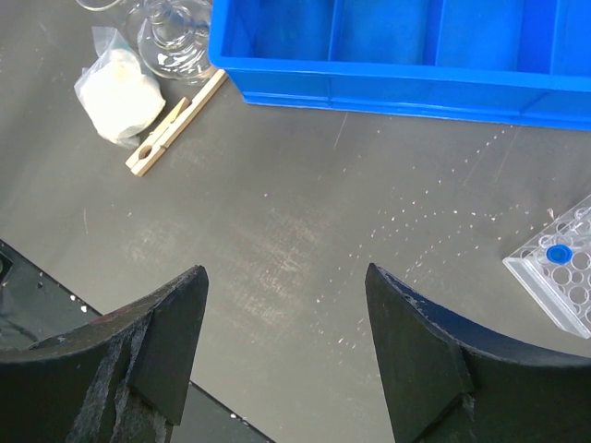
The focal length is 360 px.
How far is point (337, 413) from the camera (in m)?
0.330
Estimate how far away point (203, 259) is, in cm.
35.6
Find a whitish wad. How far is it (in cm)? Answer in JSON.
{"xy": [118, 83], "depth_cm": 33.2}
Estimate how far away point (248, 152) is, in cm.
35.5
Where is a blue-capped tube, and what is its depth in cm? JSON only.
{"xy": [556, 254], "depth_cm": 23.8}
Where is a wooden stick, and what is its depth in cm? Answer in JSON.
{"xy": [175, 123], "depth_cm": 35.4}
